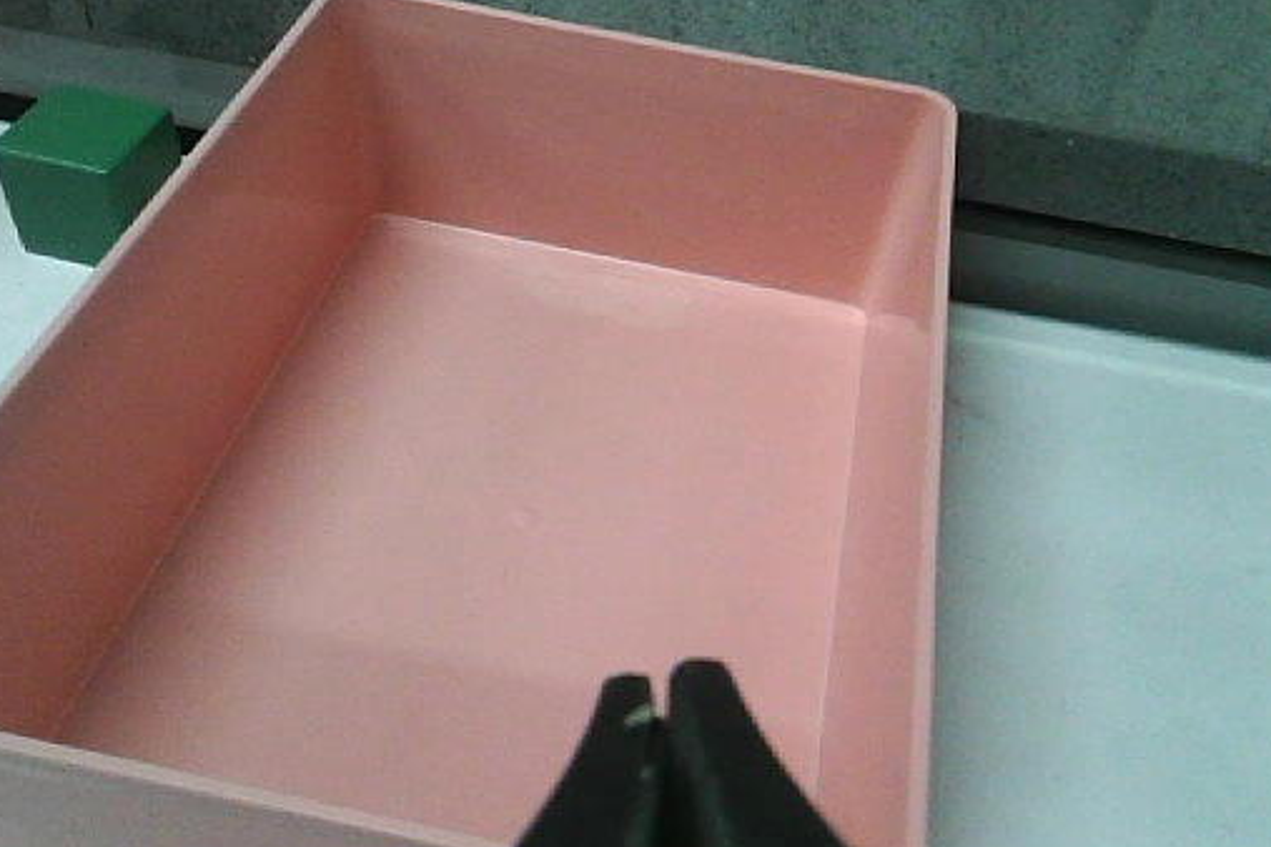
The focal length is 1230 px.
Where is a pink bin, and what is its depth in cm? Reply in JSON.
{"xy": [505, 379], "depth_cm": 47.3}
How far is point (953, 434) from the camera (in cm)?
48.3
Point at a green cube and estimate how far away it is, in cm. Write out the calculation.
Location: (81, 161)
Edges: (20, 232), (131, 99)
Size in pixels = √((131 - 20)² + (232 - 99)²) = 173 px
Physical size ≈ 6.8 cm
Depth = focal length × physical size / size in pixels = 1230 × 6.8 / 173 = 48.3 cm
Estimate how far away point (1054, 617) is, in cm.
42.6
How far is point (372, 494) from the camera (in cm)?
42.7
